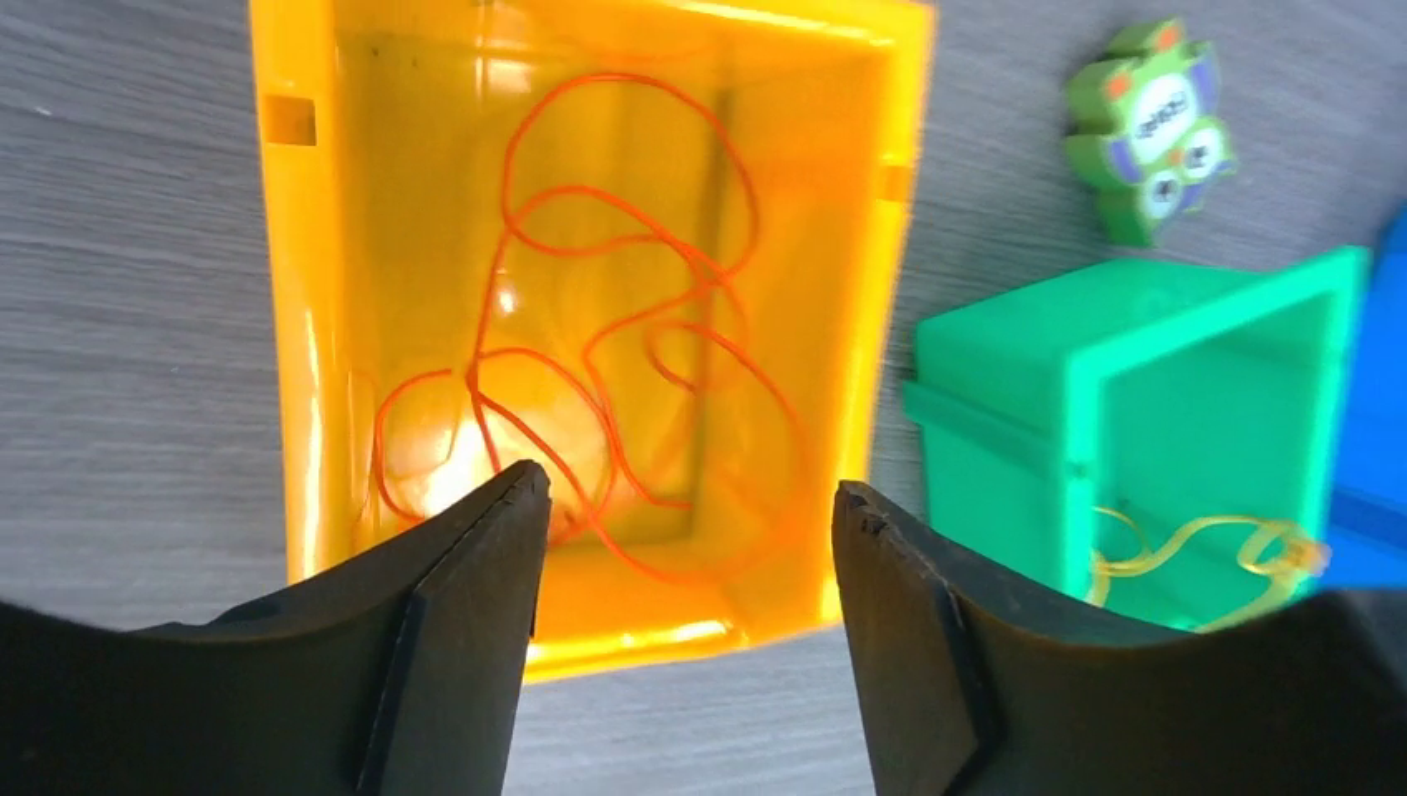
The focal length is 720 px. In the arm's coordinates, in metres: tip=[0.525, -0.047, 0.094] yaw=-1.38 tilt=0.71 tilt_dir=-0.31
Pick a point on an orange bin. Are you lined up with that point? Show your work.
Orange bin: at (588, 183)
Spot straight below the gripper: (596, 399)
Offset right in the image ≈ -0.001 m
Offset up in the image ≈ 0.063 m
Image right, in the arm's axes = (cos(yaw), sin(yaw)) = (cos(-1.38), sin(-1.38)) = (0.190, -0.982)
Image up, in the arm's axes = (-sin(yaw), cos(yaw)) = (0.982, 0.190)
Move = offset right * image right + offset up * image up = -0.001 * (0.190, -0.982) + 0.063 * (0.982, 0.190) = (0.062, 0.013) m
New position = tip + move = (0.525, -0.047) + (0.062, 0.013) = (0.587, -0.034) m
Distance to move = sqrt(0.062^2 + 0.013^2) = 0.063 m
Lined up (within 0.02 m)? 0.063 >= 0.02, so no
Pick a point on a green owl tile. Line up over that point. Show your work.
Green owl tile: at (1150, 145)
Spot straight below the gripper: (596, 399)
Offset right in the image ≈ 0.199 m
Offset up in the image ≈ 0.079 m
Image right, in the arm's axes = (cos(yaw), sin(yaw)) = (cos(-1.38), sin(-1.38)) = (0.190, -0.982)
Image up, in the arm's axes = (-sin(yaw), cos(yaw)) = (0.982, 0.190)
Move = offset right * image right + offset up * image up = 0.199 * (0.190, -0.982) + 0.079 * (0.982, 0.190) = (0.115, -0.180) m
New position = tip + move = (0.525, -0.047) + (0.115, -0.180) = (0.640, -0.227) m
Distance to move = sqrt(0.115^2 + (-0.180)^2) = 0.214 m
Lined up before the move (within 0.02 m)? 0.214 >= 0.02, so no
